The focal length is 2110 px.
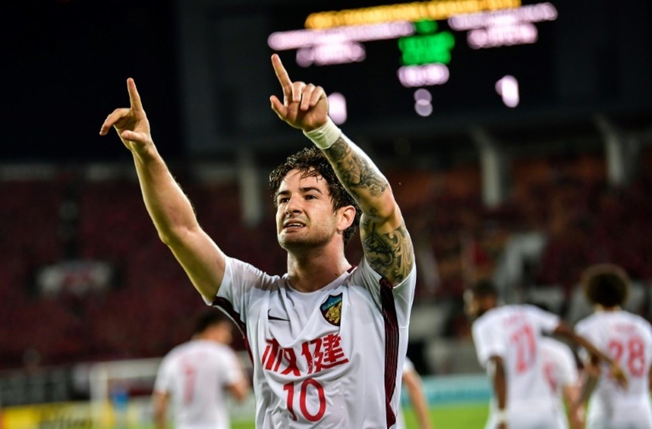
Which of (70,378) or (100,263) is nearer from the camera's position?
(70,378)

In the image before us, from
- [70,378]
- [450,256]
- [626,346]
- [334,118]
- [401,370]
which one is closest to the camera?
[401,370]

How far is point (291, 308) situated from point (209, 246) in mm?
388

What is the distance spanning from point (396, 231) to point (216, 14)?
31.8m

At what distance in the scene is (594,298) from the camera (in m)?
15.3

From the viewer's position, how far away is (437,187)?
55.9 m

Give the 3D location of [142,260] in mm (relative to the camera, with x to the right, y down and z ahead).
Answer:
(-5042, 1263, 57937)

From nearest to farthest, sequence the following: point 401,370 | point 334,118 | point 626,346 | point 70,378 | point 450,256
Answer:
point 401,370 < point 626,346 < point 334,118 < point 70,378 < point 450,256

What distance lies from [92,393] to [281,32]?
920 cm

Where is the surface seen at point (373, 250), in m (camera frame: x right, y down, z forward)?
(0.16, 0.12, 7.11)

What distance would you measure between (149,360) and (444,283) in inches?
283

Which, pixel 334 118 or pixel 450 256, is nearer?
pixel 334 118

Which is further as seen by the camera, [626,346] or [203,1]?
[203,1]

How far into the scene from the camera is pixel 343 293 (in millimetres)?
7328

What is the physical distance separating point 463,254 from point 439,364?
22.3 feet

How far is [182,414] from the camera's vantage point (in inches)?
721

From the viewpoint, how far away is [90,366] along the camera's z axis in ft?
144

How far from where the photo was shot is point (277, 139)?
127ft

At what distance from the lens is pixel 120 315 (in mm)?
54356

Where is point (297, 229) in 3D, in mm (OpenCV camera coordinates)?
(-97, 50, 7176)

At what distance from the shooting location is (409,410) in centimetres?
3979

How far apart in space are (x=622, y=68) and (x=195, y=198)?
2575cm

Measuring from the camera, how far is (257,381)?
7.32 meters
